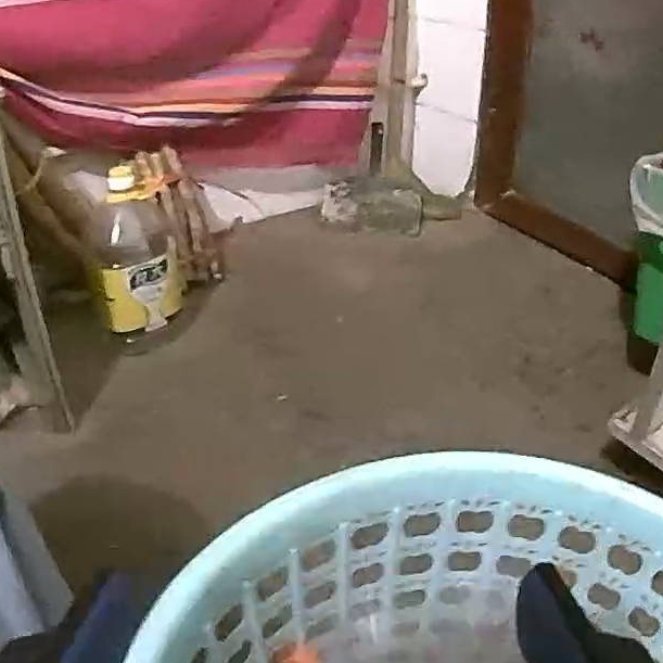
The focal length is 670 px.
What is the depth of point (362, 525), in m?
0.266
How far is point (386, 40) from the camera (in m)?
1.490
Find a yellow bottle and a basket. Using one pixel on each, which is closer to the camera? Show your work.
Yellow bottle: at (140, 290), depth ≈ 114.7 cm
Basket: at (393, 564), depth ≈ 28.5 cm
Comparison: 28.5 < 114.7
Closer to the camera: basket
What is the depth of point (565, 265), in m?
1.522
